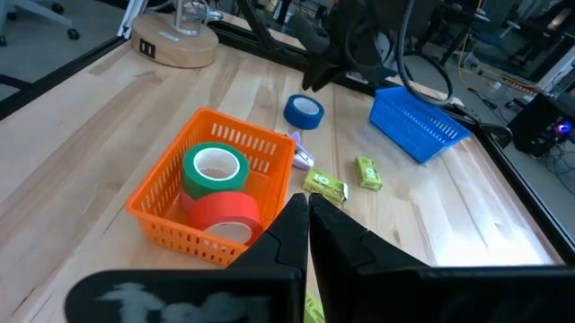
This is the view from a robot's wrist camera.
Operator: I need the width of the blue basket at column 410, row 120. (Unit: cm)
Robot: I'd put it at 14.3 centimeters.
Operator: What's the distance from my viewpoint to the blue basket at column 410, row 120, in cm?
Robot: I'd estimate 47.5 centimeters.
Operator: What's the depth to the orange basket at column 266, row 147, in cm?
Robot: Roughly 33.2 centimeters from the viewpoint.
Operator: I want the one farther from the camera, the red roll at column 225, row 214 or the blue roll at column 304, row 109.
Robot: The blue roll, it's more distant.
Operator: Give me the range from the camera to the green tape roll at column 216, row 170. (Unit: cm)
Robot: 27.6 centimeters or so.
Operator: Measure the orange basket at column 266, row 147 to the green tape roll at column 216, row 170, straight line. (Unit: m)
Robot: They're about 0.074 meters apart.
